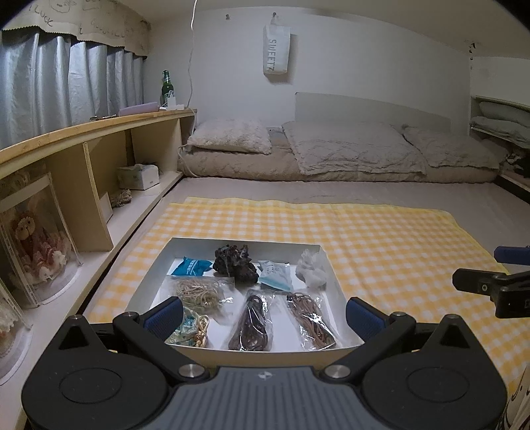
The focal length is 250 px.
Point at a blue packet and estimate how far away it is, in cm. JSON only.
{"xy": [190, 267], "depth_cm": 44.6}
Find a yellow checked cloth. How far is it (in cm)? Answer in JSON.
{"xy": [381, 238], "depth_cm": 60.7}
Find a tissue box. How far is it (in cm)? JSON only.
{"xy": [139, 177], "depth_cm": 79.7}
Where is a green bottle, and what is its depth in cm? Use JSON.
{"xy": [167, 88], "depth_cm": 107.2}
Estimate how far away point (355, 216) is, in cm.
72.2
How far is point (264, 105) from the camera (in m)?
1.225
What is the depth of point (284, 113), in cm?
125.1
